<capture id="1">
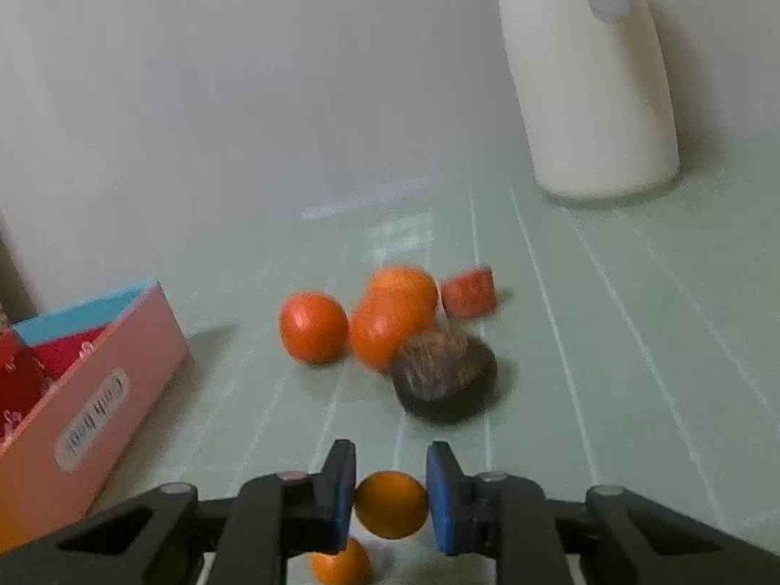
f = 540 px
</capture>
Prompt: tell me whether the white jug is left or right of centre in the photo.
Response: Right

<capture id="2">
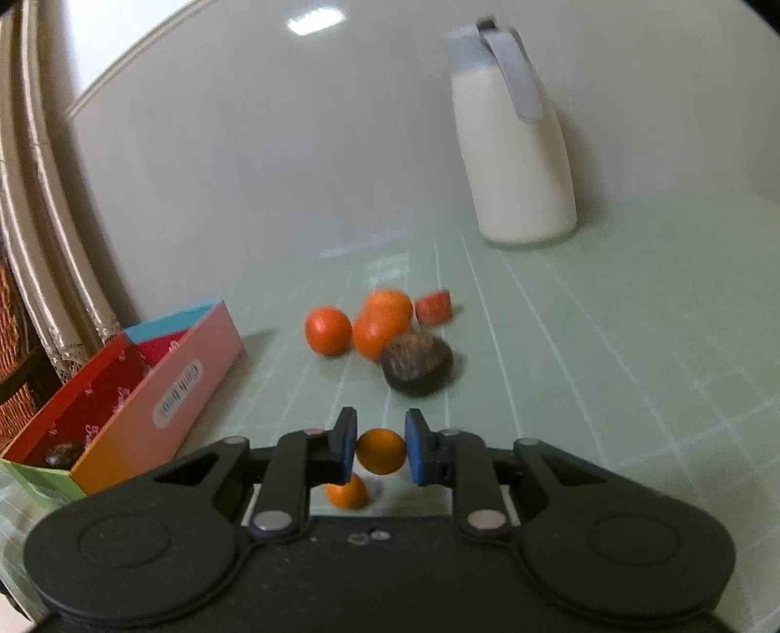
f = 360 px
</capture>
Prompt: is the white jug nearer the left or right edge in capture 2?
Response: Right

